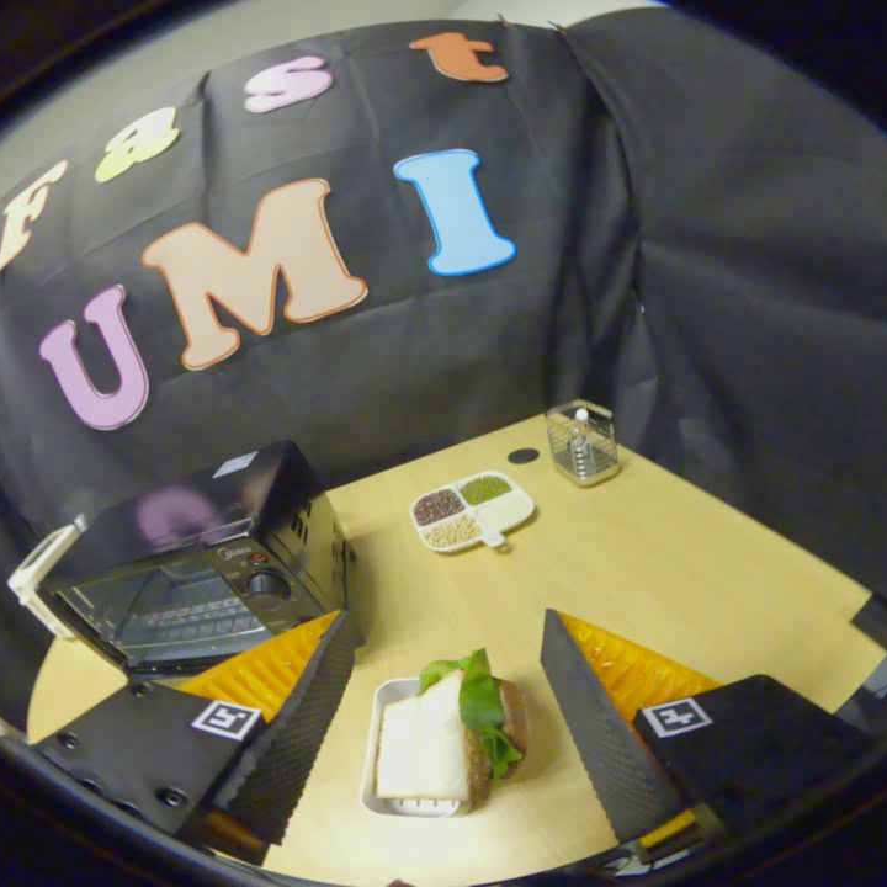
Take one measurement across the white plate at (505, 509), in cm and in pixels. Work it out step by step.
Actual size ≈ 15.7 cm
Edges: (418, 535), (526, 493)
Apparent size = √((526 - 418)² + (535 - 493)²) = 116 px
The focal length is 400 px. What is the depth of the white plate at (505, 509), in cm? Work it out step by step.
Distance from the camera = focal length × actual size / apparent size = 400 × 15.7 / 116 = 54.1 cm
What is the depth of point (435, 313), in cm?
67.6
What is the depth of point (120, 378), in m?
0.578
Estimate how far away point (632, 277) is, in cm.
77.3
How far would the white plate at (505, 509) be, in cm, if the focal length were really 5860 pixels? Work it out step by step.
Distance from the camera = focal length × actual size / apparent size = 5860 × 15.7 / 116 = 793.1 cm
